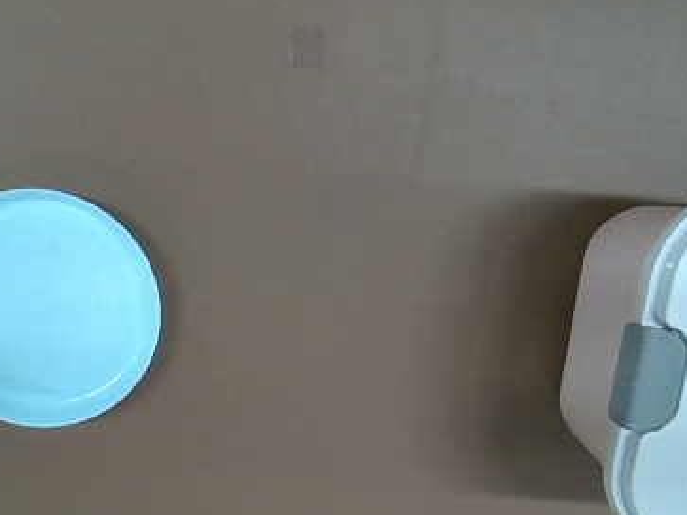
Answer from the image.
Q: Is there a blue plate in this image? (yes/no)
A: yes
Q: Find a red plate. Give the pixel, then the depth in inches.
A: not in this picture
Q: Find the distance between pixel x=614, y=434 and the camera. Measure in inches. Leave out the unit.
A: 18.6
